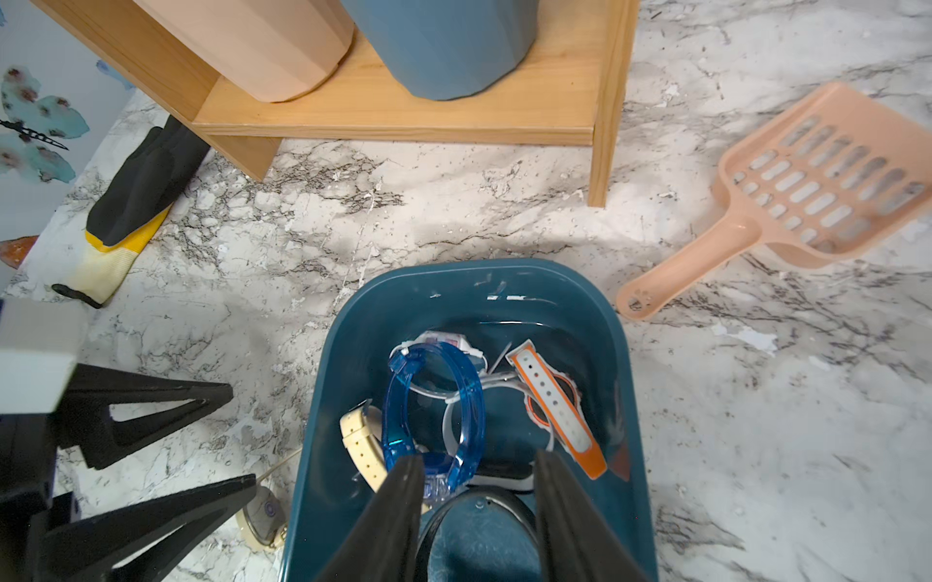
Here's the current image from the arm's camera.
Q1. If the hand keeps moving straight where it points, how far until the fingertips are level with the peach scoop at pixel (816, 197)?
[1] 10.7 cm [2] 21.6 cm [3] 7.5 cm [4] 15.2 cm
A1. 4

Q2. For the fingers to point straight at the peach scoop, how much horizontal and vertical travel is needed?
[1] right: 22.3 cm, then down: 4.3 cm [2] left: 22.3 cm, then down: 4.3 cm [3] right: 22.3 cm, then up: 4.3 cm [4] left: 22.3 cm, then up: 4.3 cm
A2. 3

